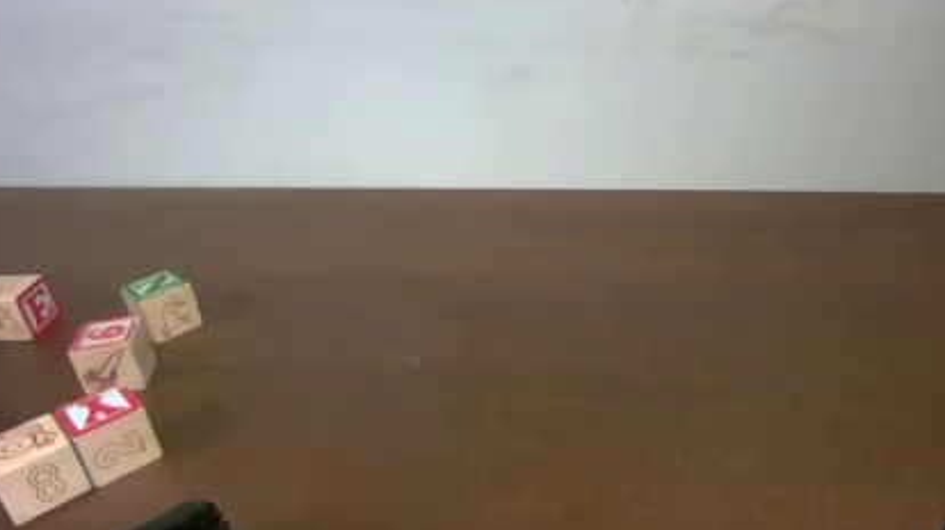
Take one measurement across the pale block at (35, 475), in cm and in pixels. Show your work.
Actual span ≈ 3.9 cm
Edges: (14, 429), (51, 507)
Span in pixels = √((51 - 14)² + (507 - 429)²) = 86 px
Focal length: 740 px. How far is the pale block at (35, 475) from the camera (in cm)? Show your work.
Depth = focal length · actual span / span in pixels = 740 · 3.9 / 86 = 33.6 cm
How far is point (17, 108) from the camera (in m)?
0.633
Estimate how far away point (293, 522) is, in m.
0.322
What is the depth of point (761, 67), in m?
0.577
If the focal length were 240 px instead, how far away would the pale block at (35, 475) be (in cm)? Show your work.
Depth = focal length · actual span / span in pixels = 240 · 3.9 / 86 = 10.9 cm
